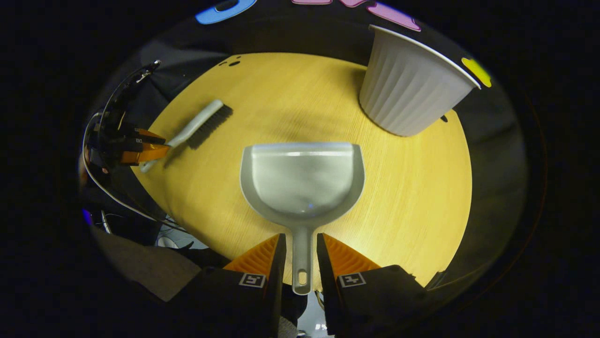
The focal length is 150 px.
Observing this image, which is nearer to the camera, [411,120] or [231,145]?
[411,120]

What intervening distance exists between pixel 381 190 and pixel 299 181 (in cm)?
13.8

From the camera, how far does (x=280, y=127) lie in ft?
0.90

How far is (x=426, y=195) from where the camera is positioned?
0.21 metres

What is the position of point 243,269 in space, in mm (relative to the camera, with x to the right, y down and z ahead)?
(-40, 77, 78)

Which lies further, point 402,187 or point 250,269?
point 402,187

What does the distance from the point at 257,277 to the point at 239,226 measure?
17.5 centimetres

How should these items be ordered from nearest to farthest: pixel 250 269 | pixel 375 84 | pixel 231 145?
pixel 250 269 < pixel 375 84 < pixel 231 145

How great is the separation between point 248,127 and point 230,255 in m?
0.28

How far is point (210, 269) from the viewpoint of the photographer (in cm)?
6.3

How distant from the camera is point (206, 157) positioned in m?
0.26

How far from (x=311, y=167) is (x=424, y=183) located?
0.23 meters

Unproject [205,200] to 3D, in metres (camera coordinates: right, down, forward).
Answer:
(-0.180, 0.059, 0.238)

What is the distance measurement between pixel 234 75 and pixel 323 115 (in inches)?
14.06

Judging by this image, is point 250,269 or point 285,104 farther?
point 285,104

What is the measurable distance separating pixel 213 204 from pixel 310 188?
176 mm

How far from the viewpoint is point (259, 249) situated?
0.365 feet

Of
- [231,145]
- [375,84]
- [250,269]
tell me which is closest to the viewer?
[250,269]

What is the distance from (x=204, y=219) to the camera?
0.23 meters

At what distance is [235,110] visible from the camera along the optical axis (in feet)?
0.98

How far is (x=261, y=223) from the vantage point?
8.63 inches

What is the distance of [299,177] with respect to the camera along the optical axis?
23.1 centimetres

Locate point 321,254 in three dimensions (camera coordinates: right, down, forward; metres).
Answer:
(0.017, 0.077, 0.107)
